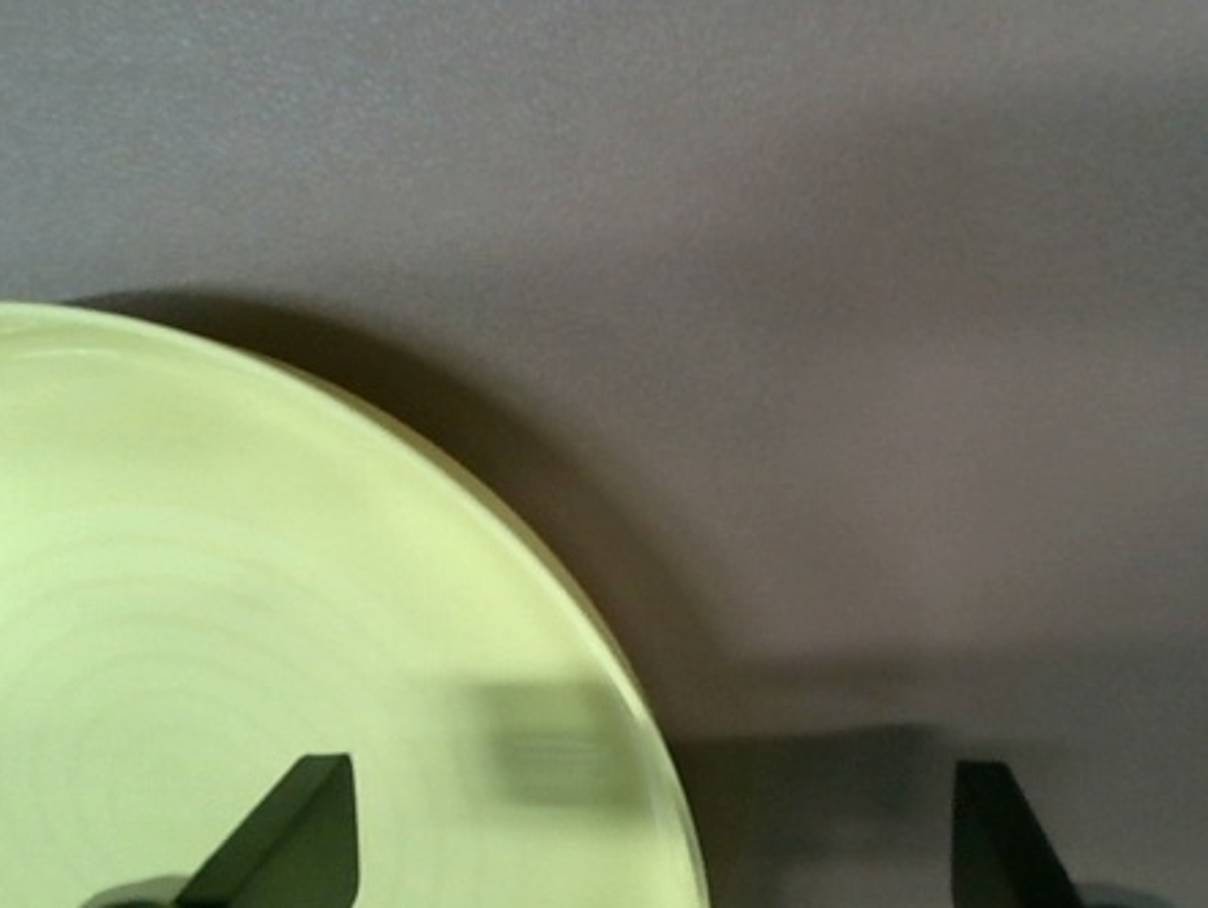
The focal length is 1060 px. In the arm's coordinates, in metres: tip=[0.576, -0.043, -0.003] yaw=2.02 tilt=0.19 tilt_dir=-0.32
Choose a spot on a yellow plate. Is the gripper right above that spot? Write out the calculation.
Yellow plate: pixel (162, 567)
Where the gripper would land: (666, 791)
Offset right in the picture ≈ -0.078 m
Offset up in the picture ≈ 0.036 m
Picture right, in the arm's axes = (cos(yaw), sin(yaw)) = (cos(2.02), sin(2.02)) = (-0.434, 0.901)
Picture up, in the arm's axes = (-sin(yaw), cos(yaw)) = (-0.901, -0.434)
Move = offset right × picture right + offset up × picture up = -0.078 × (-0.434, 0.901) + 0.036 × (-0.901, -0.434) = (0.001, -0.086) m
Target = tip + move = (0.576, -0.043) + (0.001, -0.086) = (0.577, -0.129) m
Distance to move = √(0.001² + (-0.086)²) = 0.086 m
Lined up (within 0.02 m)? 0.086 ≥ 0.02, so no
